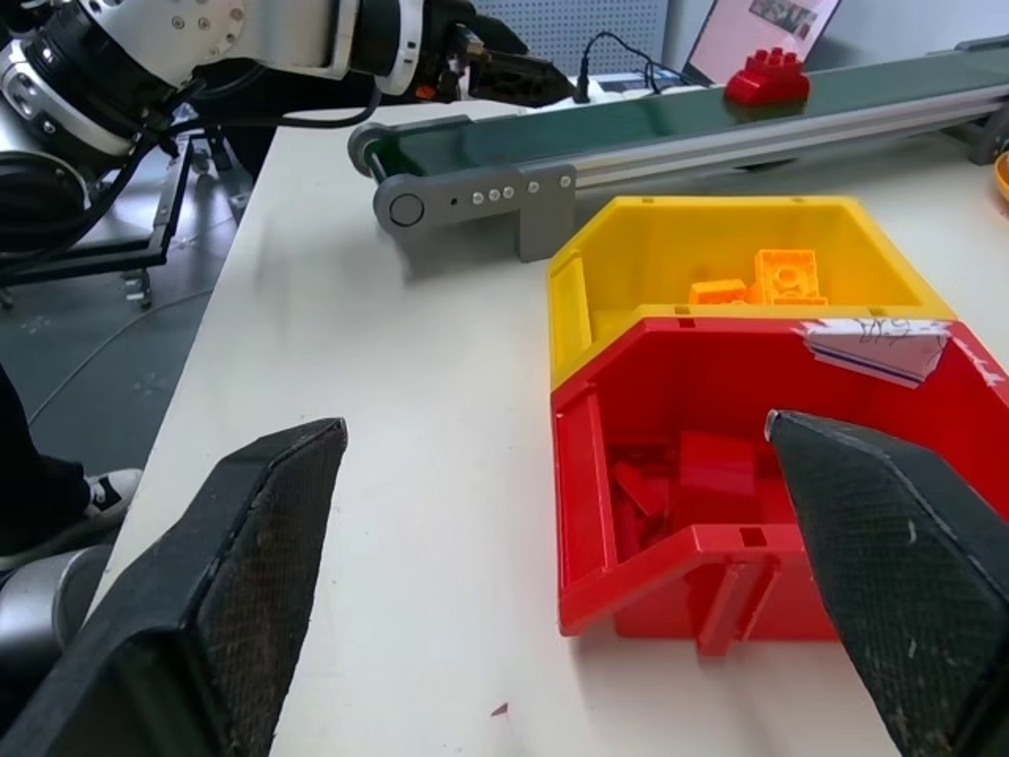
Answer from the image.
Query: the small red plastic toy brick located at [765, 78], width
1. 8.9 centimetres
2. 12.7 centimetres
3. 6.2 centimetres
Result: 3
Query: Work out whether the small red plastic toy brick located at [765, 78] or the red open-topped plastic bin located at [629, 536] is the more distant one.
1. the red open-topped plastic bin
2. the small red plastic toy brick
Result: 2
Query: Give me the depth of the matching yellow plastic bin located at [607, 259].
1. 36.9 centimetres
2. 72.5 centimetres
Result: 1
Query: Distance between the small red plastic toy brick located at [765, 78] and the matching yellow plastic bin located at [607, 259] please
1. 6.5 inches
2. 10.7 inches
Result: 2
